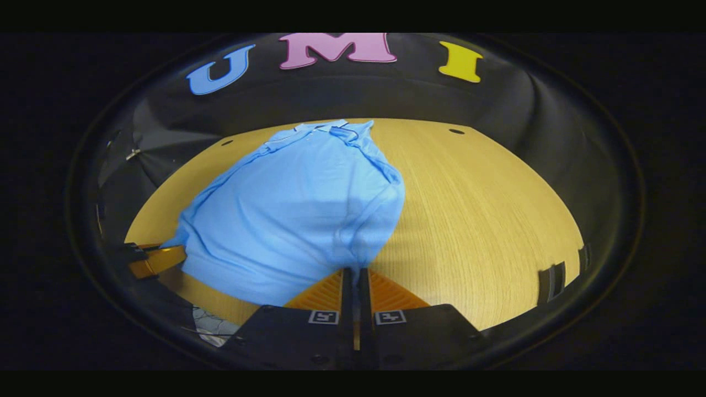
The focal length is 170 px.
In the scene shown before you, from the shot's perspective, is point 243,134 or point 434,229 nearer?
point 434,229

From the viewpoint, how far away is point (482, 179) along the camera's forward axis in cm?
24.0

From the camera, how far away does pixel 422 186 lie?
0.759 feet

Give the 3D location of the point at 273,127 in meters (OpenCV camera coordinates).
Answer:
(-0.349, -0.419, 0.572)

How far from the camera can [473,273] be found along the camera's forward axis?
128 mm

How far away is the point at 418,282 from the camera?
0.440ft

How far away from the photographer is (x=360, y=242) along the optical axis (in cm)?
16.9

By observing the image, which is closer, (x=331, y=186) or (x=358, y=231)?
(x=358, y=231)

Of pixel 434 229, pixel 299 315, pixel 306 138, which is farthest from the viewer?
pixel 306 138

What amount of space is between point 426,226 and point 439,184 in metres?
0.101

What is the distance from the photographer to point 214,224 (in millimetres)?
185

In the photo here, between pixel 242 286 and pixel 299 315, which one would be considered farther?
pixel 242 286

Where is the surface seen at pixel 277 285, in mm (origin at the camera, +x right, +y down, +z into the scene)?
(-76, 83, 136)

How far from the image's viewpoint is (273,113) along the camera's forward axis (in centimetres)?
51.8

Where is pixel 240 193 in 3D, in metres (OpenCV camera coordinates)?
(-0.196, -0.035, 0.236)

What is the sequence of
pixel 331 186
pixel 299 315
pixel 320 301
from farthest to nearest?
pixel 331 186 → pixel 320 301 → pixel 299 315

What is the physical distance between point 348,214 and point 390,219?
0.049 metres

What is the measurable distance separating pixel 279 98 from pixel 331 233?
649 mm

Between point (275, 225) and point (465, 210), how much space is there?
0.251 meters

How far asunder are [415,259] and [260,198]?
0.230m

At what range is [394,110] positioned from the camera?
1.721ft

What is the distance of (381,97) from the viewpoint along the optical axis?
46.7 centimetres

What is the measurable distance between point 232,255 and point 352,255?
0.481ft
